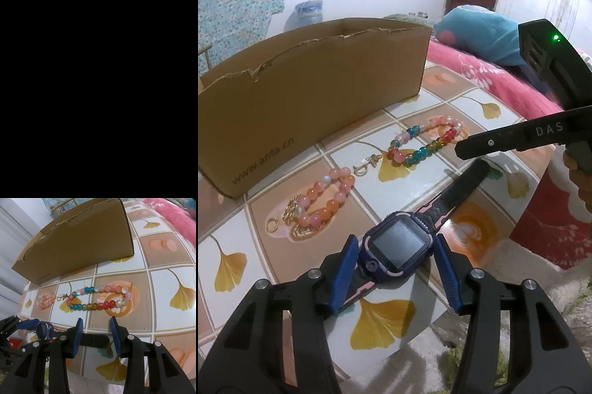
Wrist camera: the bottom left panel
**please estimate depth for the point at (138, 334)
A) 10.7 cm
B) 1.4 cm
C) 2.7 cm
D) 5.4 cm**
A)

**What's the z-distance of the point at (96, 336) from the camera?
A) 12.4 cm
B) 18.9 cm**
A)

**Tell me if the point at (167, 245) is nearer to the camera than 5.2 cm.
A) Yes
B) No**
B)

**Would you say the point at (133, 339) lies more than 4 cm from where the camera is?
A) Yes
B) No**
A)

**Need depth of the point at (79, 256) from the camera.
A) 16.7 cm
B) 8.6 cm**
A)

